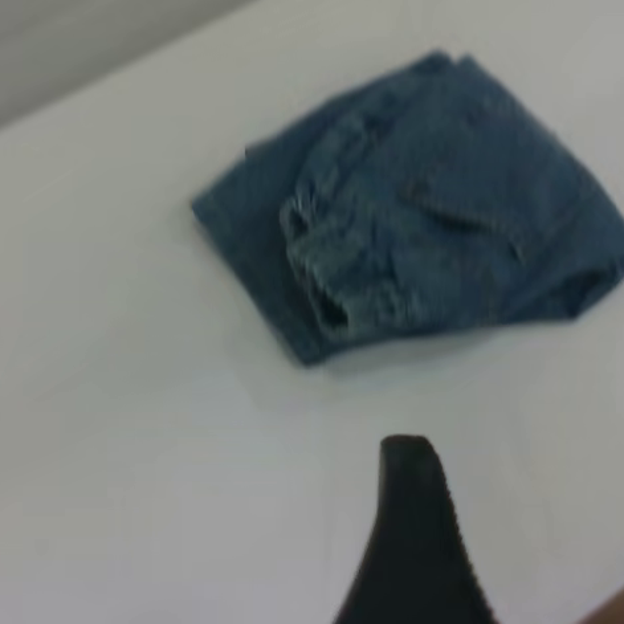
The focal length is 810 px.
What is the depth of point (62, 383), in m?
0.594
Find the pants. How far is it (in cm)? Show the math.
Position in the image: (436, 202)
Endpoints: (278, 330), (553, 136)
Apparent size = sqrt((553 - 278)**2 + (330 - 136)**2) = 337 px
Actual size ~ 25.7 cm
Distance = focal length * actual size / apparent size = 810 * 25.7 / 337 = 61.8 cm
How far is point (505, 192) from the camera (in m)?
0.598
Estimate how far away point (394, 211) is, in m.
0.588
